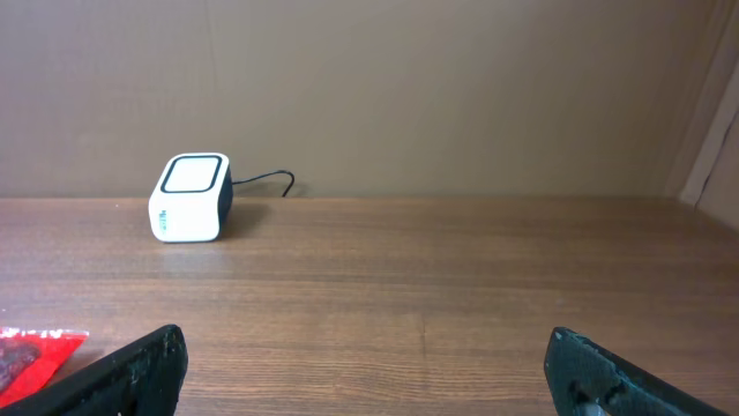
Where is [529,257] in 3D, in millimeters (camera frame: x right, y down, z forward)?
(202, 62, 463)

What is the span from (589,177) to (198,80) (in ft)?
2.129

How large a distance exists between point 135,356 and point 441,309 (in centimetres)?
33.5

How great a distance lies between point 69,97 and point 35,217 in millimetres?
192

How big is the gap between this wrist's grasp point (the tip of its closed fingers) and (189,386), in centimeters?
26.8

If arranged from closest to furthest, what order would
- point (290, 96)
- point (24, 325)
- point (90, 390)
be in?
point (90, 390), point (24, 325), point (290, 96)

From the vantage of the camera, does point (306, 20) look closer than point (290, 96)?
Yes

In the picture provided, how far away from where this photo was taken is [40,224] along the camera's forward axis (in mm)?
544

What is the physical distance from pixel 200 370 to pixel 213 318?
0.207 ft

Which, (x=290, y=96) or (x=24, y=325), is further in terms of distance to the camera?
(x=290, y=96)

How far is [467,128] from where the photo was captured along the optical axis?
0.593 metres

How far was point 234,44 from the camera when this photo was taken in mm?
542

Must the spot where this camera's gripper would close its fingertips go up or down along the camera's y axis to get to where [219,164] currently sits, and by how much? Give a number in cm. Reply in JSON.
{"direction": "up", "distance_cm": 9.5}

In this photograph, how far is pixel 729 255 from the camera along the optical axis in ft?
1.520

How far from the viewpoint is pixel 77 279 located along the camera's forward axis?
0.425 metres

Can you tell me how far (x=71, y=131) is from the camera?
602 mm

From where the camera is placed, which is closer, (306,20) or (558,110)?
(306,20)

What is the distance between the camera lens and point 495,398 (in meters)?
0.286

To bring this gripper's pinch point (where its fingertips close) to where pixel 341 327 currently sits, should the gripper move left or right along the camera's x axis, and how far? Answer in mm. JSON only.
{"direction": "left", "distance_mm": 23}

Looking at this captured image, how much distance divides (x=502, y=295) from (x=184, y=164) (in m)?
0.453

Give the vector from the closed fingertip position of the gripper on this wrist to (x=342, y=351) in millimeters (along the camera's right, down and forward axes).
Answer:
(-21, 92, 233)

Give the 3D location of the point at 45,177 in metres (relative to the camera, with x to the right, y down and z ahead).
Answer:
(-0.550, -0.050, 0.636)

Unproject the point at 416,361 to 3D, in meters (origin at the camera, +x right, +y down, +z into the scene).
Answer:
(0.043, 0.132, 0.319)

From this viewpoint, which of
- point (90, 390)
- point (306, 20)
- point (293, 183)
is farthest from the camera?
point (293, 183)

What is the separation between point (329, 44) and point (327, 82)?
2.11 inches

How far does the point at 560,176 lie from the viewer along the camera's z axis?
2.054 ft

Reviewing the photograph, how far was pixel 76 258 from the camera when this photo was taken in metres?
0.464
